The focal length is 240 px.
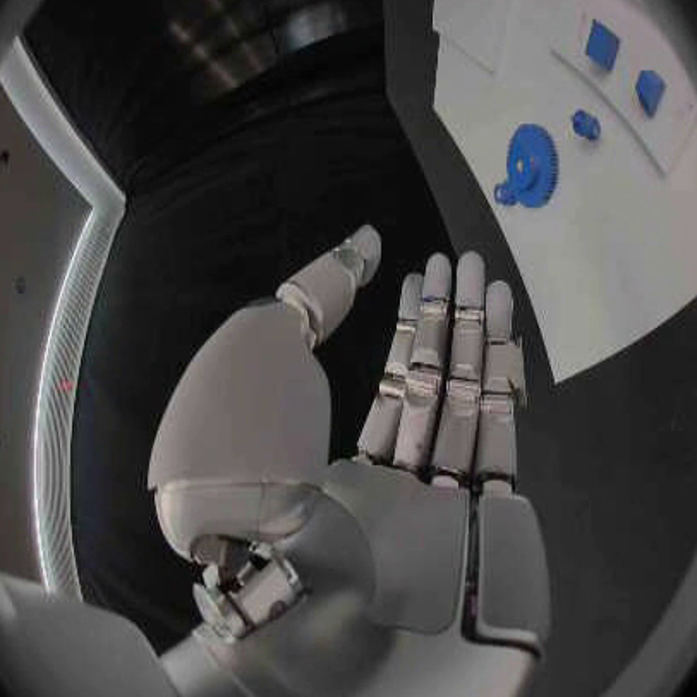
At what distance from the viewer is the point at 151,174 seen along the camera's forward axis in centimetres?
115.2

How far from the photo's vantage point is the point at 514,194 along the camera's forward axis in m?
0.155

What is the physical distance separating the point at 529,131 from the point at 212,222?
48.02 inches

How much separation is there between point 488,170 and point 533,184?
8.7 centimetres

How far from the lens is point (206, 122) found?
1112mm

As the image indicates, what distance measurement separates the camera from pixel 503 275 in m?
0.238

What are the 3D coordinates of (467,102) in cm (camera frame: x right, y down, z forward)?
(13.9, -22.4, 18.9)

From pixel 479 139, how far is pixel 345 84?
4.866 ft

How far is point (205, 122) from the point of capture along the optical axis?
3.636 ft

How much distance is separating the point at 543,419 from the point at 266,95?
179.6cm

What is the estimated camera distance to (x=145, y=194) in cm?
119.4

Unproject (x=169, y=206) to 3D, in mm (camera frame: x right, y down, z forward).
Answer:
(-1098, -674, 1075)

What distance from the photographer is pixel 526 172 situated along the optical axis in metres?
0.128

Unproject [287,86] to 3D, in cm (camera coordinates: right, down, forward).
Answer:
(-39.0, -133.3, 109.8)

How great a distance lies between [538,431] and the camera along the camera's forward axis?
211 mm

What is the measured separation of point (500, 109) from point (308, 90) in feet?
5.073

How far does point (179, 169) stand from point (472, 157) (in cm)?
181.5

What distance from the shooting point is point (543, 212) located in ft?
0.460
